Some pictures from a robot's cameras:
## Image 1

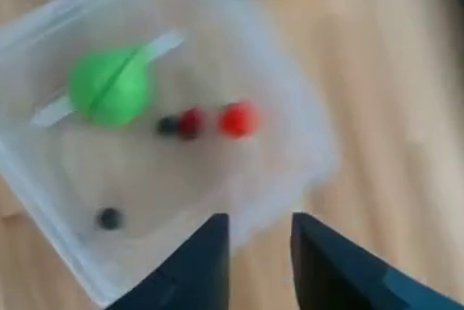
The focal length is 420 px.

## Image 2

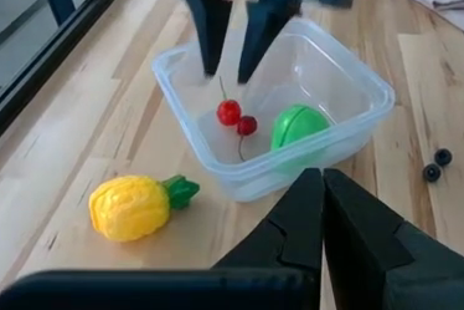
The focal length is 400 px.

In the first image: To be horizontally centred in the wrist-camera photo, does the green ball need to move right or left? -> right
